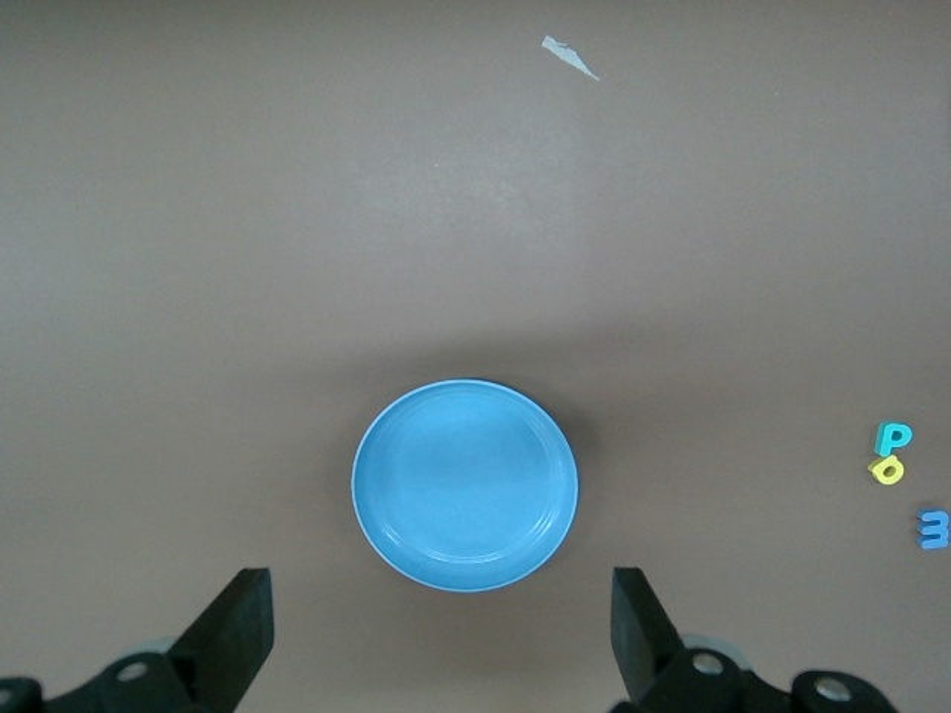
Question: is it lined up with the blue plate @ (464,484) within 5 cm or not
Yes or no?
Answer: no

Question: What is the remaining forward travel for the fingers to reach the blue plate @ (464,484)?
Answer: Around 13.7 in forward.

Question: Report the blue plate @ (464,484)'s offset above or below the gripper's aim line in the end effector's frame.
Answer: Move 3.1 in down.

